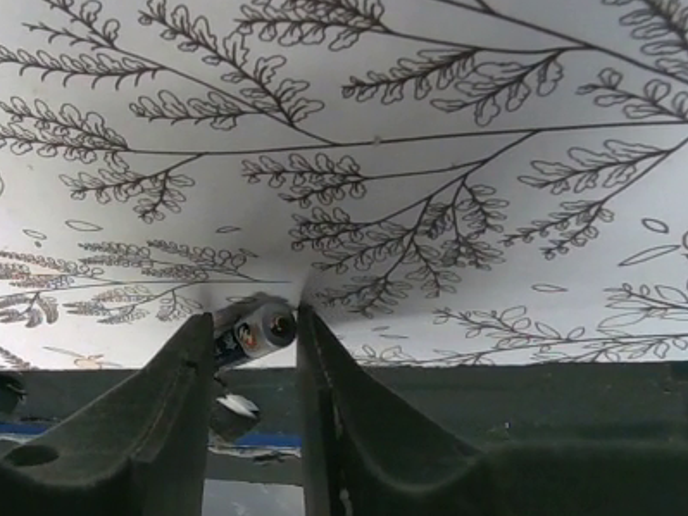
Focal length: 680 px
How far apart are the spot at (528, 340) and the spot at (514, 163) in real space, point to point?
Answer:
58 millimetres.
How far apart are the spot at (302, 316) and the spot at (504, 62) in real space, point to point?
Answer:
74 millimetres.
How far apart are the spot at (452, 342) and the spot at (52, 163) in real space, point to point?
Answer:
90 millimetres.
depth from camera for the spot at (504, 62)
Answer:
82 millimetres.
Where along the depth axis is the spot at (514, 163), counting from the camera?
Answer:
98 millimetres.
